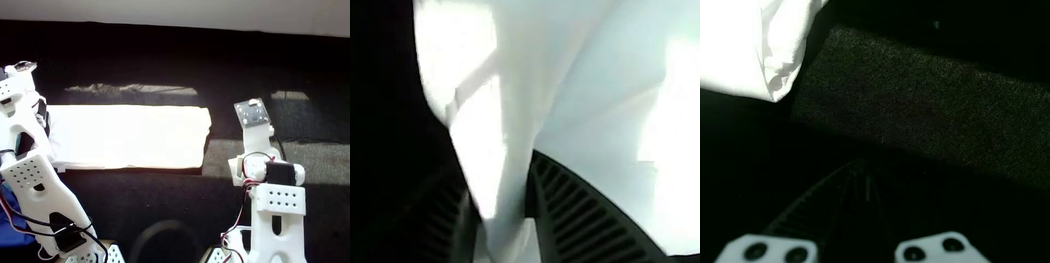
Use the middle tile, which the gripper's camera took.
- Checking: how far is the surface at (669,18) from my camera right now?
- Approximately 15.1 cm.
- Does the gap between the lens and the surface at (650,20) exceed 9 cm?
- Yep.
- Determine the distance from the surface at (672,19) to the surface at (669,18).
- Approximately 0.1 cm.
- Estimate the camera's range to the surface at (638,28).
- Approximately 15.3 cm.
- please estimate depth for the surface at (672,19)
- Approximately 15.1 cm.
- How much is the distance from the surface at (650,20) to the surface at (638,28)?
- Approximately 0.5 cm.
